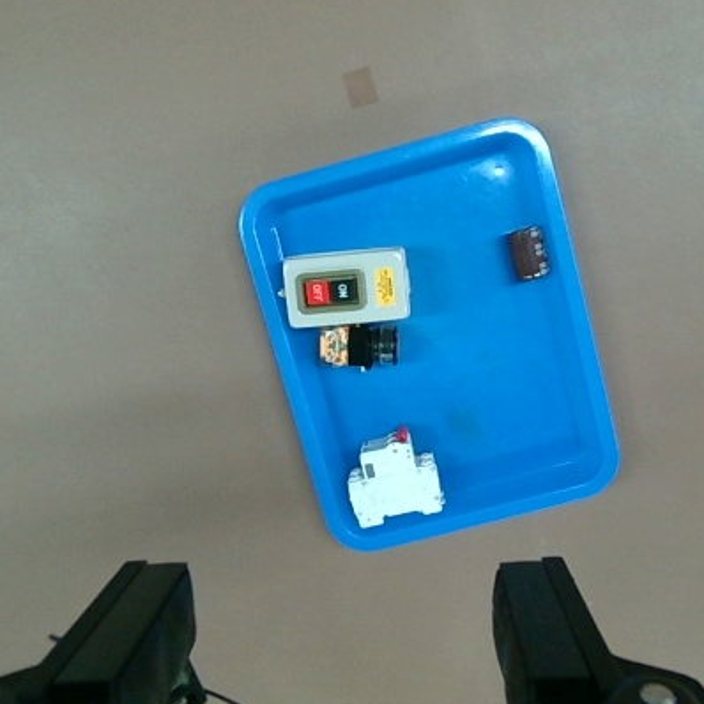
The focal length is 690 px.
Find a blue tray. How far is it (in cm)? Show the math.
Pixel: (497, 391)
Endpoints: (384, 152), (478, 522)
Apparent size = √((478 − 384)² + (522 − 152)²) = 382 px
Physical size ≈ 32.7 cm
Distance = focal length × physical size ÷ apparent size = 690 × 32.7 ÷ 382 = 59.1 cm
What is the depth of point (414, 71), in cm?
57.3
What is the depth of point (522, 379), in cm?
61.2
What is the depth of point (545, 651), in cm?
14.7
